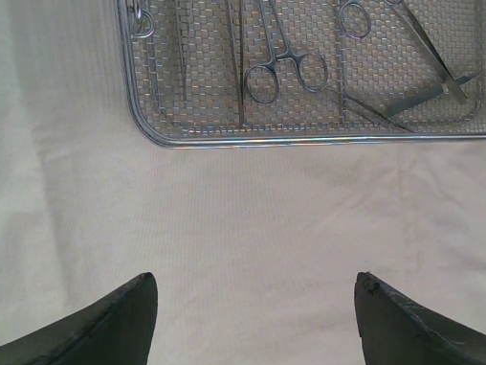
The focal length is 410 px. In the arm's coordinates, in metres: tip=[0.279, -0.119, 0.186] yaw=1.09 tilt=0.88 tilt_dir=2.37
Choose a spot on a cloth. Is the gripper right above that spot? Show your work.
Cloth: pixel (22, 203)
Going straight down, the gripper lands at: (185, 244)
Error right in the image ≈ -0.109 m
Error up in the image ≈ 0.032 m
Image right, in the arm's axes = (cos(yaw), sin(yaw)) = (cos(1.09), sin(1.09)) = (0.462, 0.887)
Image up, in the arm's axes = (-sin(yaw), cos(yaw)) = (-0.887, 0.462)
Move = error right * image right + error up * image up = -0.109 * (0.462, 0.887) + 0.032 * (-0.887, 0.462) = (-0.079, -0.082) m
Goal = tip + move = (0.279, -0.119) + (-0.079, -0.082) = (0.200, -0.201) m
Length of the move = sqrt((-0.079)^2 + (-0.082)^2) = 0.114 m
Lined up (within 0.02 m)? 0.114 >= 0.02, so no
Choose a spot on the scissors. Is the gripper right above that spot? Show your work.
Scissors: pixel (267, 67)
Going straight down, the gripper lands at: (185, 244)
Error right in the image ≈ 0.066 m
Error up in the image ≈ 0.137 m
Image right, in the arm's axes = (cos(yaw), sin(yaw)) = (cos(1.09), sin(1.09)) = (0.462, 0.887)
Image up, in the arm's axes = (-sin(yaw), cos(yaw)) = (-0.887, 0.462)
Move = error right * image right + error up * image up = 0.066 * (0.462, 0.887) + 0.137 * (-0.887, 0.462) = (-0.091, 0.122) m
Goal = tip + move = (0.279, -0.119) + (-0.091, 0.122) = (0.188, 0.003) m
Length of the move = sqrt((-0.091)^2 + 0.122^2) = 0.152 m
Lined up (within 0.02 m)? 0.152 >= 0.02, so no
